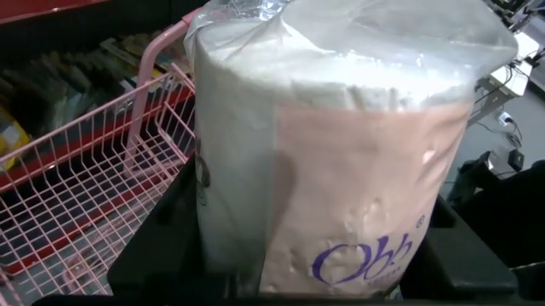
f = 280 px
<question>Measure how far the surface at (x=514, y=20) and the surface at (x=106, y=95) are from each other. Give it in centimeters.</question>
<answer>~177.8 cm</answer>
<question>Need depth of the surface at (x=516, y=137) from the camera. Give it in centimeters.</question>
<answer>~208.4 cm</answer>
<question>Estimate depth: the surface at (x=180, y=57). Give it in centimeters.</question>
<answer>~92.3 cm</answer>
